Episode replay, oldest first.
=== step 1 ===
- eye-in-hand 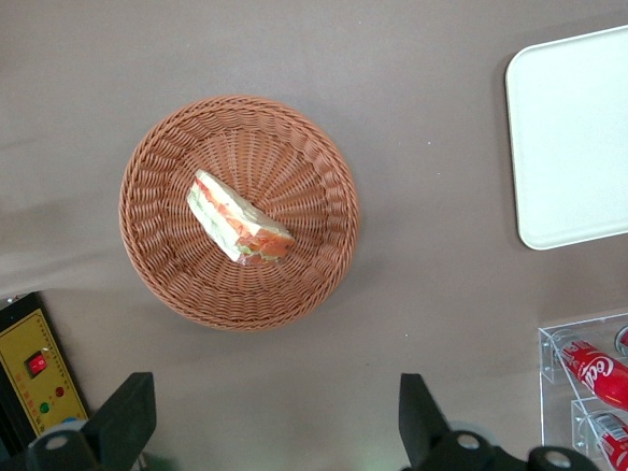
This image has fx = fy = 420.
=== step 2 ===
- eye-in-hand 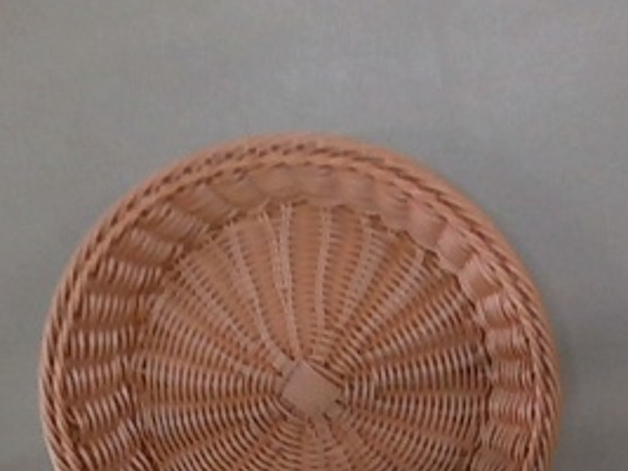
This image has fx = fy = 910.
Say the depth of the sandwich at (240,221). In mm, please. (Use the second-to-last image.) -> approximately 454 mm
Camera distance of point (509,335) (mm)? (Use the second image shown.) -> approximately 507 mm
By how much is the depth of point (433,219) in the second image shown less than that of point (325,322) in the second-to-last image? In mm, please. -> 94 mm
